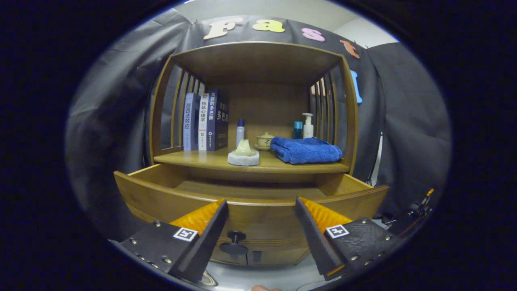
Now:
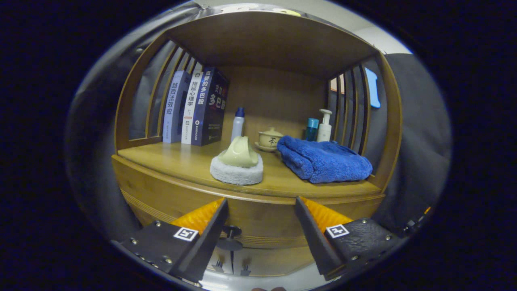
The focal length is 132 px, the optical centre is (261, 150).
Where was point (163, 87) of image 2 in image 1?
[179, 107]
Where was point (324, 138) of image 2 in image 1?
[308, 136]
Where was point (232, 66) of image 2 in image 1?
[228, 84]
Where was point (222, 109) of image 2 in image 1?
[226, 121]
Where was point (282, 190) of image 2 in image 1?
[271, 167]
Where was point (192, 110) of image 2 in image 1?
[204, 124]
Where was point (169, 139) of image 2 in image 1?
[189, 148]
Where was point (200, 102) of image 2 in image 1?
[210, 117]
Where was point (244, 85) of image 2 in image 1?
[240, 100]
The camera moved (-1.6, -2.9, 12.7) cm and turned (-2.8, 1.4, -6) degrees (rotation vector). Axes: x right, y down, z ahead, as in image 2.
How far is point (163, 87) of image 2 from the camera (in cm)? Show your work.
In image 1: (179, 107)
Lens distortion: too large to triangulate
Estimated depth ≈ 24.4 cm
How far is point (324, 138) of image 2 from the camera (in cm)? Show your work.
In image 1: (308, 136)
Lens distortion: too large to triangulate
Estimated depth ≈ 39.5 cm
